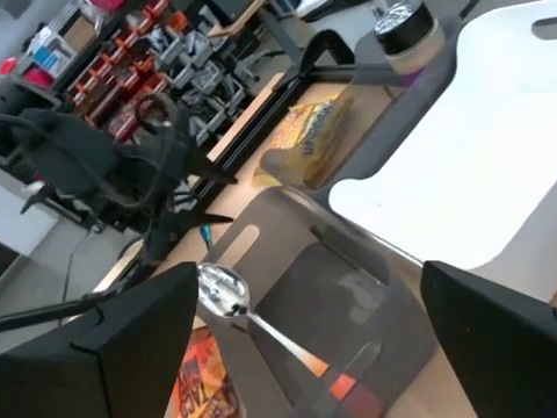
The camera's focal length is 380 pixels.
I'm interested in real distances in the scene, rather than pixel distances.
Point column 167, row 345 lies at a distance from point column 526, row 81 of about 34 centimeters.
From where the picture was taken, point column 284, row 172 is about 43 centimeters away.
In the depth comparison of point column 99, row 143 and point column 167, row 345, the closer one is point column 167, row 345.
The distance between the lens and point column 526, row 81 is 30 centimeters.
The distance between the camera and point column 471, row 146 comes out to 32 centimeters.
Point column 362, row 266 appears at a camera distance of 33 centimeters.
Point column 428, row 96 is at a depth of 31 centimeters.
